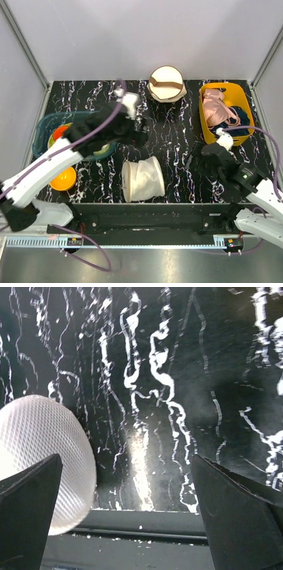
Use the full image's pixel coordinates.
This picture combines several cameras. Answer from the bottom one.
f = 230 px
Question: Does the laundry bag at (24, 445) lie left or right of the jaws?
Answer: left

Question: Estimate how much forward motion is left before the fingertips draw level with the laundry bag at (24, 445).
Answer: approximately 6.1 cm

